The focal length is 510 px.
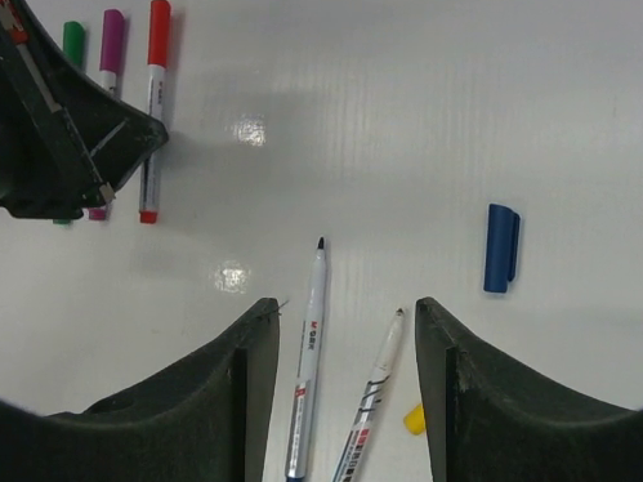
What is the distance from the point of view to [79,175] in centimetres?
23.5

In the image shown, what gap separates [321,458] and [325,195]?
0.142m

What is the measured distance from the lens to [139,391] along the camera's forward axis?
0.274ft

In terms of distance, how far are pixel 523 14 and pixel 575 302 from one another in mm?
143

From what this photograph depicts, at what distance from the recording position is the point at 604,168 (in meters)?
0.225

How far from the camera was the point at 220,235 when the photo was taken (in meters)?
0.306

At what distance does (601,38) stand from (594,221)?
0.284ft

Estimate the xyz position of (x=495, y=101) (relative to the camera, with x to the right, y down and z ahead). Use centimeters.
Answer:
(8.6, -6.9, 24.8)

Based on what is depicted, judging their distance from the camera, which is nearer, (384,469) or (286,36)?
(384,469)

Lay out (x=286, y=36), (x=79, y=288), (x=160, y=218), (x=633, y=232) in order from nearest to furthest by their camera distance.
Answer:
(x=633, y=232)
(x=286, y=36)
(x=160, y=218)
(x=79, y=288)

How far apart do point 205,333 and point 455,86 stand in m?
0.197

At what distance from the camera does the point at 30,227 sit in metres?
0.374

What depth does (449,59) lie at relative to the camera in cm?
26.0

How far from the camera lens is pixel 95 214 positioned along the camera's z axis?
1.117 feet

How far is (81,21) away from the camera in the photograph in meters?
0.372

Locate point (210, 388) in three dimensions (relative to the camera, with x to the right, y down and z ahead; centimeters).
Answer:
(-1.8, 2.4, 8.3)

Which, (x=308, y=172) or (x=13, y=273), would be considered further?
(x=13, y=273)
